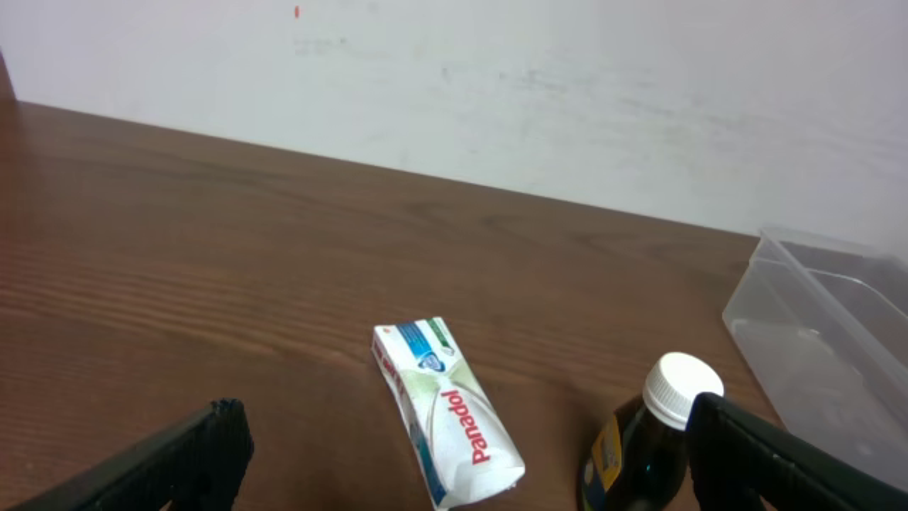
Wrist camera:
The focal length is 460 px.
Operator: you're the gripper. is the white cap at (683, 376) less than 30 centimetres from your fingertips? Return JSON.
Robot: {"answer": true}
